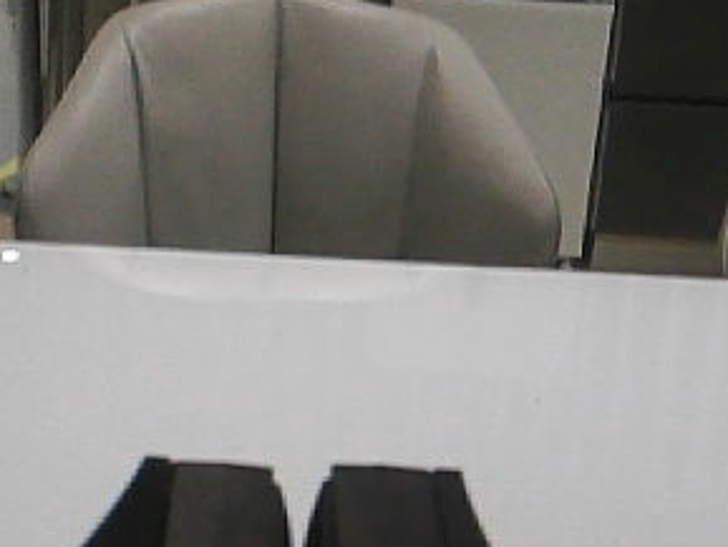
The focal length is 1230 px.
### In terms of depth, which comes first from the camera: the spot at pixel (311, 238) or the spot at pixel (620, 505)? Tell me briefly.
Going with the spot at pixel (620, 505).

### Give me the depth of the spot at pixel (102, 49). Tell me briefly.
About 1150 millimetres.

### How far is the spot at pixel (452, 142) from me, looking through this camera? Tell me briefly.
Around 1141 millimetres.

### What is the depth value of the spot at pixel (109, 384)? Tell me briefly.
The depth is 687 millimetres.

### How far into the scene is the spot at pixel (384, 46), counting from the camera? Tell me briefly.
Around 1174 millimetres.

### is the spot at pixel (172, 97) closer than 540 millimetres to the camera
No

